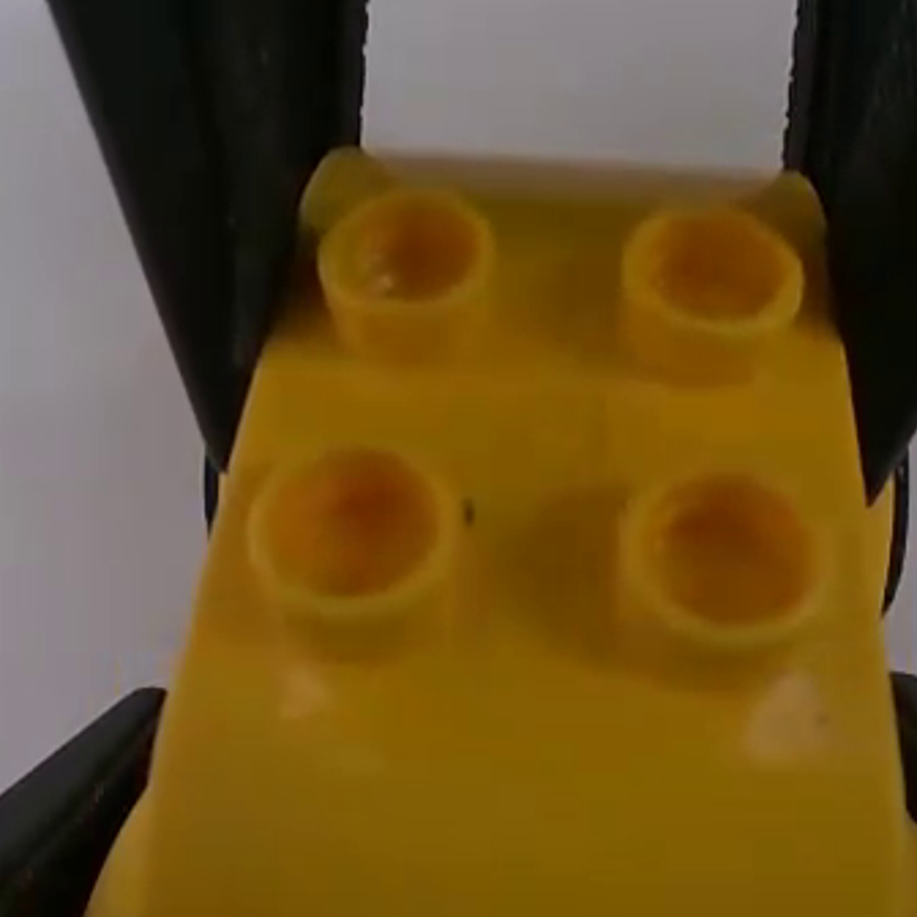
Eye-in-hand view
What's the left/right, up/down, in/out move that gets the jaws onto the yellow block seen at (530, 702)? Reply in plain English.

Travel 0.0 in to the right, 1.3 in up and 1.2 in back.

